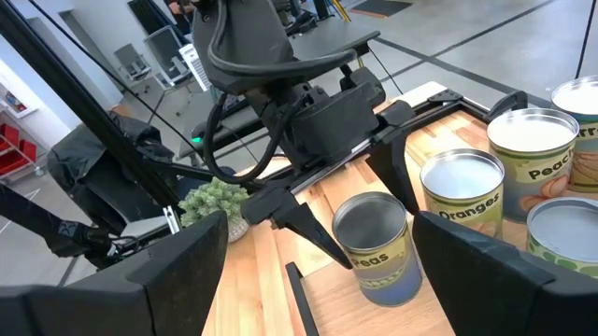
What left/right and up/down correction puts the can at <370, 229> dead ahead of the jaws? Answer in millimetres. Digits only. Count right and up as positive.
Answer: (55, -88)
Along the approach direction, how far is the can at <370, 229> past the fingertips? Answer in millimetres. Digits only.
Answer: 138
